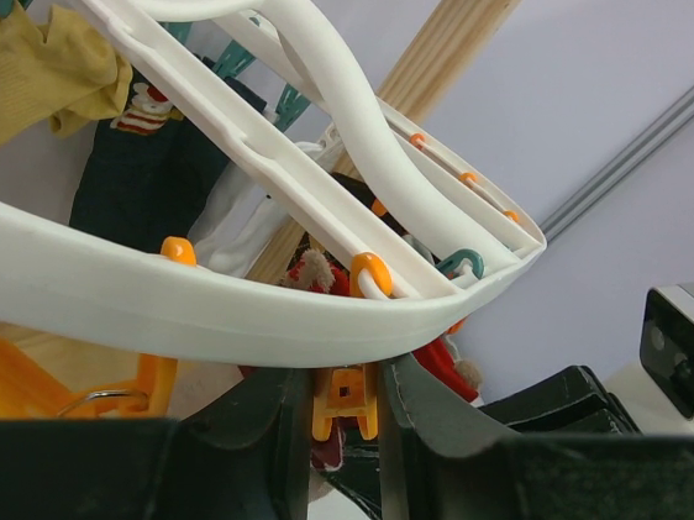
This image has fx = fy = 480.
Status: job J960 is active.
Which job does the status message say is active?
The active job is J960.
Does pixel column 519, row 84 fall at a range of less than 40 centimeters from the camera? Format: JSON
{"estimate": false}
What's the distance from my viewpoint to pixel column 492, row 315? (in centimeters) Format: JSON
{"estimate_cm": 99}
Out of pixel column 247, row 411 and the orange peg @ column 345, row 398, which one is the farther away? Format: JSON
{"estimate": "orange peg @ column 345, row 398"}
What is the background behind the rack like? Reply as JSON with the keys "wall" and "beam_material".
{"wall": "plain and pale", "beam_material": "wood"}
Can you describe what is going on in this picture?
A dark gripper is closed around an orange clip below a white plastic hanging rack. Small items of clothing, including a yellow one and a dark one with a cartoon figure, hang from the rack on clips. A wooden beam and a plain pale wall are behind it.
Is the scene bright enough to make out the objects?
Yes, the scene is lit well enough to see the rack, clips and clothing clearly.
